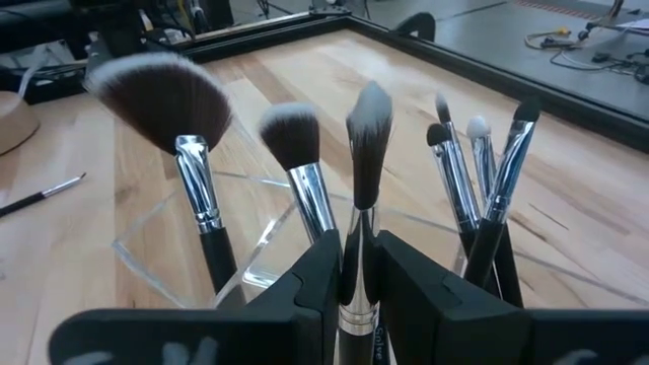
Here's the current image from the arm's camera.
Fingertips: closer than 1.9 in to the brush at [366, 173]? yep
